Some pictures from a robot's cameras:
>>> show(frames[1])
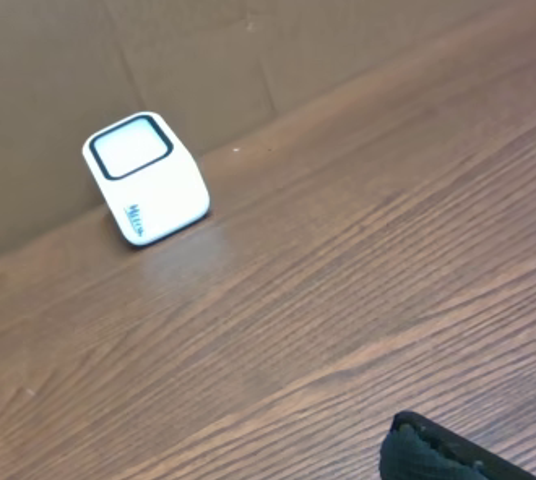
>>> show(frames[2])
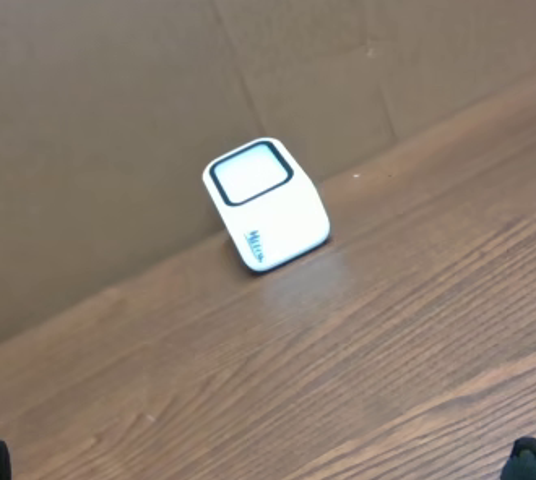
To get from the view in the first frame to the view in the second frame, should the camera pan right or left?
Left
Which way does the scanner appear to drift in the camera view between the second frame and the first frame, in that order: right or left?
Left
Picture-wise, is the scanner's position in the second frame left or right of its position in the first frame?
Right
